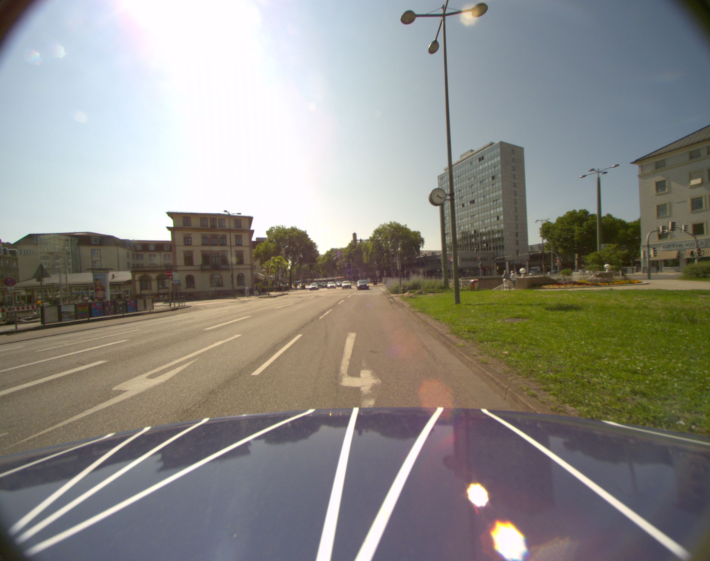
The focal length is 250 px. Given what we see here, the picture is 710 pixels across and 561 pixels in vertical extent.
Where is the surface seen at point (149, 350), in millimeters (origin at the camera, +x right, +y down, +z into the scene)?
(-5304, 1735, 6410)

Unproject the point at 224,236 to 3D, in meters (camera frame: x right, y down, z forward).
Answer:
(-26.08, -9.16, 49.24)

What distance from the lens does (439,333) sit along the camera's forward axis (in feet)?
22.1

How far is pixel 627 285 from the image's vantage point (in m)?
18.4

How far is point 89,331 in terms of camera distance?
11.1 m

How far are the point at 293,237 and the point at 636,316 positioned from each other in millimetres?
75307

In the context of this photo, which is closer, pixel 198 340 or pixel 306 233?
pixel 198 340

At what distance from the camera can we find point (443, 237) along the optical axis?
2092 cm

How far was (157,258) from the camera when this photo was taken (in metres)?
75.8

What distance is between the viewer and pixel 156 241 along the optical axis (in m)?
79.2

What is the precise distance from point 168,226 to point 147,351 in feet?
161

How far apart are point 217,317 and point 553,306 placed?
1451 centimetres

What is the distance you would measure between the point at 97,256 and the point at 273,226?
141 feet

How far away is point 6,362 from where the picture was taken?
625 cm

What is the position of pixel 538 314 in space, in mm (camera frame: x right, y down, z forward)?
(5294, 917, 7228)

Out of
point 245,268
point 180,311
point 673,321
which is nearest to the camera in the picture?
point 673,321

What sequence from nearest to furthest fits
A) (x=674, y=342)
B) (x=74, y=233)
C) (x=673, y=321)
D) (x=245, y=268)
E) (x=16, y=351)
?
1. (x=674, y=342)
2. (x=673, y=321)
3. (x=16, y=351)
4. (x=245, y=268)
5. (x=74, y=233)

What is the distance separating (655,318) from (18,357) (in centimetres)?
1583

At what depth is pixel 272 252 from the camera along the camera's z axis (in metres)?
70.5

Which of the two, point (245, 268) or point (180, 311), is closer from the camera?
point (180, 311)

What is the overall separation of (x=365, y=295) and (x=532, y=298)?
16.4 metres

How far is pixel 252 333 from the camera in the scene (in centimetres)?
809

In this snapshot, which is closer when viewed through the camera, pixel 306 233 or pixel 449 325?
pixel 449 325
